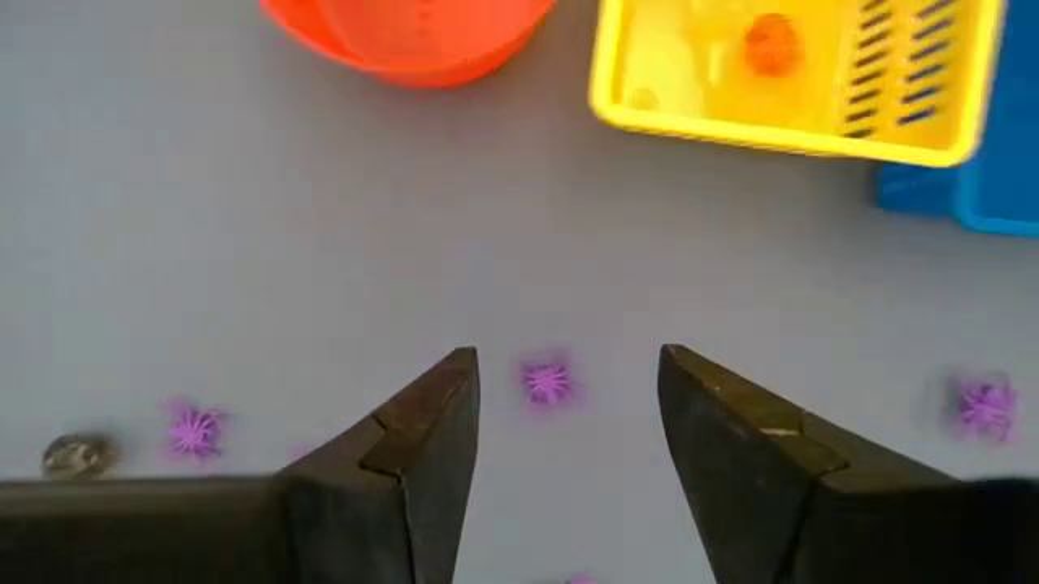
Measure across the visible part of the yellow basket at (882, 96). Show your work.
Real size ≈ 11.6 cm
Opposite edges: (591, 83), (987, 83)
Size in the image = 987 − 591 = 396 px
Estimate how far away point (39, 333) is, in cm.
21.6
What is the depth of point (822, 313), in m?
0.213
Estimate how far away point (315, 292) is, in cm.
21.5
